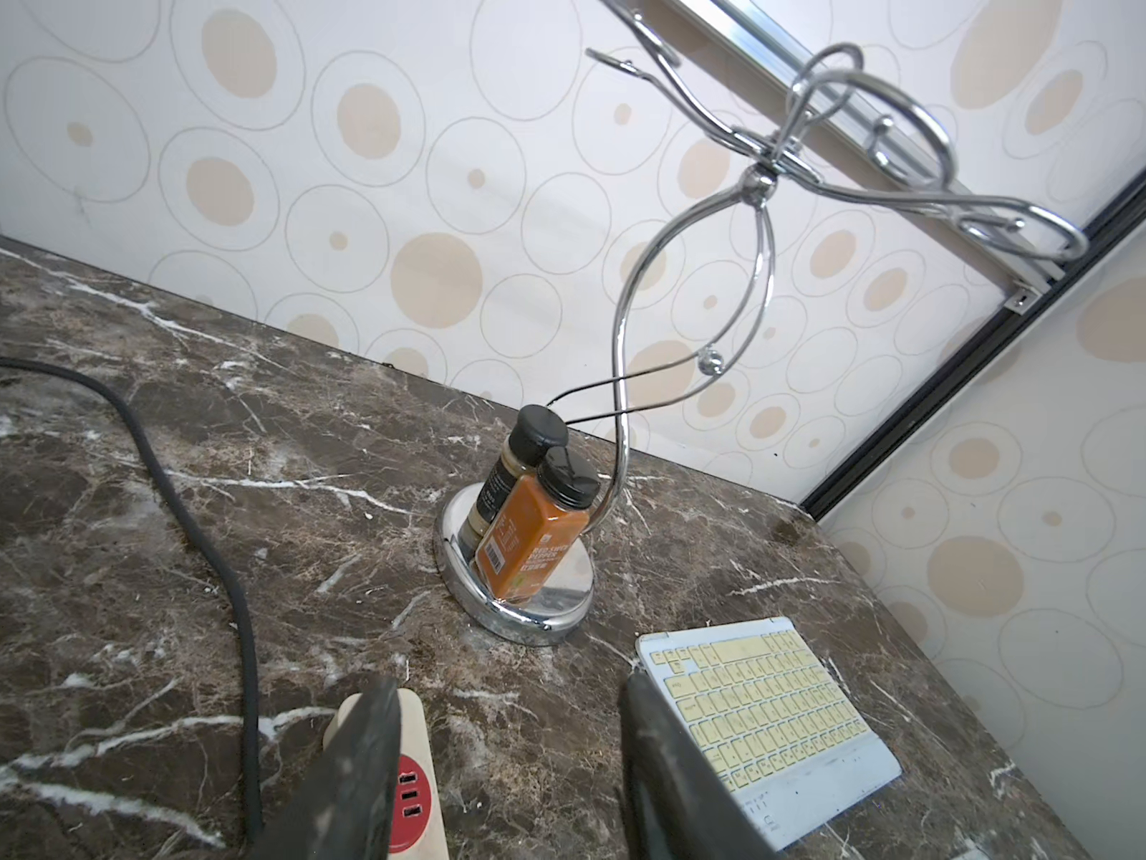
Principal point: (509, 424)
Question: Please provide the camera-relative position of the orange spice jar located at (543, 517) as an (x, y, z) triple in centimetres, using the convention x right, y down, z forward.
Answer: (2.4, 5.3, 30.8)

